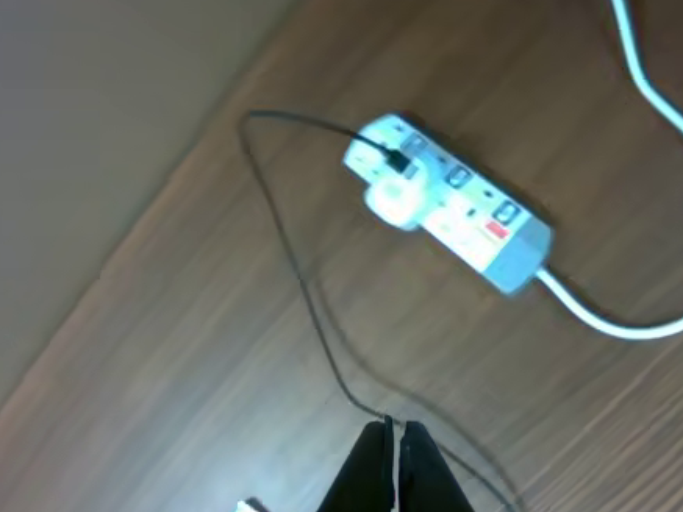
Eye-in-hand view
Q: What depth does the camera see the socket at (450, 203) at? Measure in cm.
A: Around 43cm
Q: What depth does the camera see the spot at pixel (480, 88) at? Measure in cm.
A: Around 46cm
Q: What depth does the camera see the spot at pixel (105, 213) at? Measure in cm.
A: Around 61cm
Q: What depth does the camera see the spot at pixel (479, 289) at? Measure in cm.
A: Around 44cm
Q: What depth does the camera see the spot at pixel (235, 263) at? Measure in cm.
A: Around 56cm
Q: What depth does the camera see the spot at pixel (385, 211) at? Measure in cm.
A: Around 43cm
